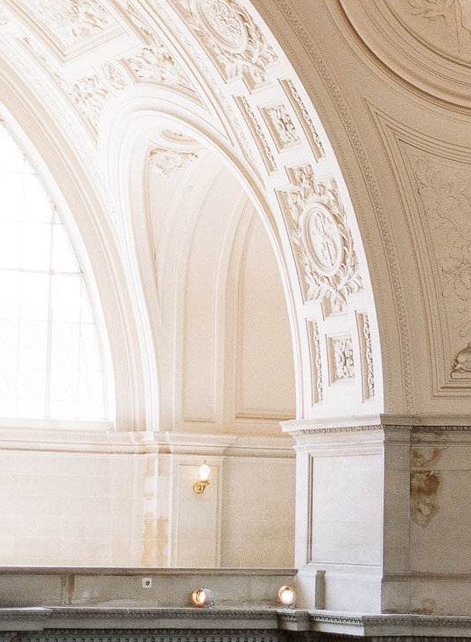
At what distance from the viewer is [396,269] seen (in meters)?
18.0

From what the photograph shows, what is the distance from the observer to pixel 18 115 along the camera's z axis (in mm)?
24295

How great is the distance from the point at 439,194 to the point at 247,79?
8.46 ft

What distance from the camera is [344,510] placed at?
18490mm

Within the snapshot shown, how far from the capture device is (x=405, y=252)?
17992mm

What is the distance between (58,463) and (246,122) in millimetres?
6816

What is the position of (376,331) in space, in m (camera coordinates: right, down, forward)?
(1.50, 0.11, 18.00)

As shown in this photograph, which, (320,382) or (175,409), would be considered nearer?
(320,382)

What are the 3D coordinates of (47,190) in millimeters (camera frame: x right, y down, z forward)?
(-2714, -1897, 24746)

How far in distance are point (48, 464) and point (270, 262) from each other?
4.24 metres

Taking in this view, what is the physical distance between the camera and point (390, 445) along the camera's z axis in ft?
58.5

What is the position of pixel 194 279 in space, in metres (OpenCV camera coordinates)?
(-0.58, -0.60, 24.40)

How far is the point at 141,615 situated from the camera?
1790 cm

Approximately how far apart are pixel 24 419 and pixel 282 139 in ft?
23.7

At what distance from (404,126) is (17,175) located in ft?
27.2

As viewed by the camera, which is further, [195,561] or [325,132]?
[195,561]

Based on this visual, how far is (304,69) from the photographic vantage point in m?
17.7

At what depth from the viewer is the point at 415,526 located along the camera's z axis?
17.8 meters

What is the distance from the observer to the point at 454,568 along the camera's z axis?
1766 centimetres

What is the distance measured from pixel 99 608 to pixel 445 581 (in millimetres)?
3565

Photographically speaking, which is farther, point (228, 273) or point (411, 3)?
point (228, 273)
